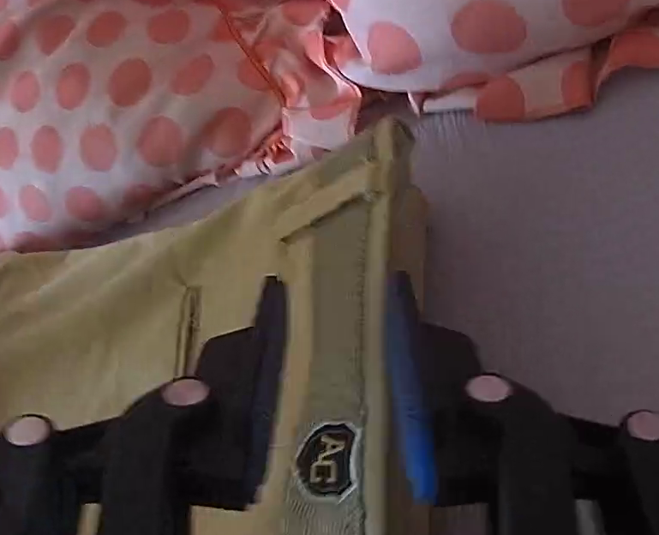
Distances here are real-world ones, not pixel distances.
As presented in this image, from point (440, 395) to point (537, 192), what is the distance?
0.119 meters

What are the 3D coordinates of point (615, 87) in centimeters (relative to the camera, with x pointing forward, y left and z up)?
(17.7, -11.3, 6.6)

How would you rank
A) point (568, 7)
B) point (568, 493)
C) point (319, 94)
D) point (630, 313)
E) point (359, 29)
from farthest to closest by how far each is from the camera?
point (319, 94), point (359, 29), point (568, 7), point (630, 313), point (568, 493)

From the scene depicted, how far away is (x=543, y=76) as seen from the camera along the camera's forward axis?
0.187 meters

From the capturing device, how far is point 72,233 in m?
0.323

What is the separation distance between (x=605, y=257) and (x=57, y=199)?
0.303 metres

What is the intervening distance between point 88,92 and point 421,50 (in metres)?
0.200

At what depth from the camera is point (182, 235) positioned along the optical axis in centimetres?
21.6

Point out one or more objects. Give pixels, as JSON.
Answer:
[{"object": "waistband", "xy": [338, 423]}]

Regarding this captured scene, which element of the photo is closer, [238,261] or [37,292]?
[238,261]

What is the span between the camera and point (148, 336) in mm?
215

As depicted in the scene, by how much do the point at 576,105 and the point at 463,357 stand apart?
0.134m

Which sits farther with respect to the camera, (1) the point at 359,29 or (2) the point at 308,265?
(1) the point at 359,29

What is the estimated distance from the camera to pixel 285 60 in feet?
0.890

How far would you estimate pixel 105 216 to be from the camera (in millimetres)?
311

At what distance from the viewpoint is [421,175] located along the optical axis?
215mm

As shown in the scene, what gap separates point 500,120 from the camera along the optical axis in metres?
0.202

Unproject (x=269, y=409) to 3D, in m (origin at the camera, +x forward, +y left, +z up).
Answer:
(0.089, 0.010, -0.025)
